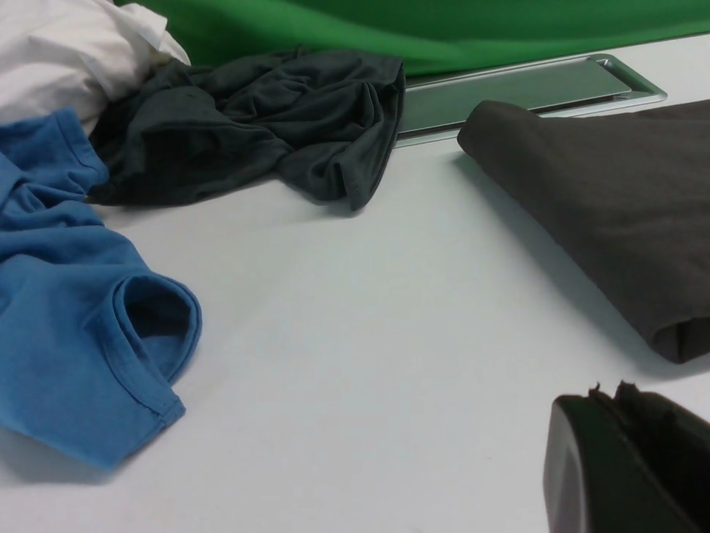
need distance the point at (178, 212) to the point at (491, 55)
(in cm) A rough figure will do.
33 cm
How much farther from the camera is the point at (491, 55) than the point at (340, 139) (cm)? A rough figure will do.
11 cm
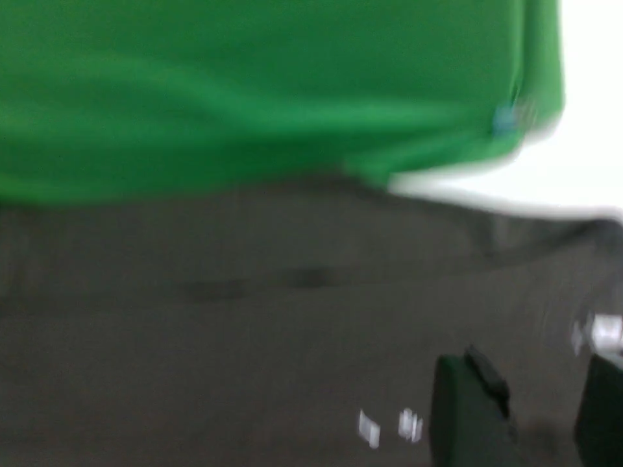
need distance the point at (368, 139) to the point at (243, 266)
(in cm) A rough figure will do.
18 cm
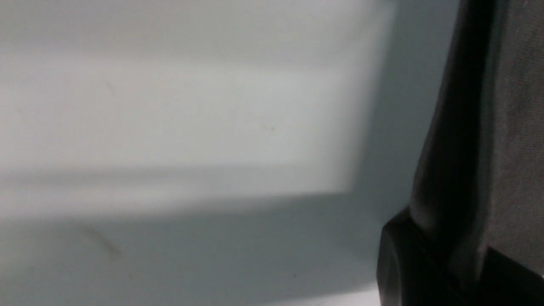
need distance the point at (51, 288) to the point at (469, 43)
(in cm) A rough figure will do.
11 cm
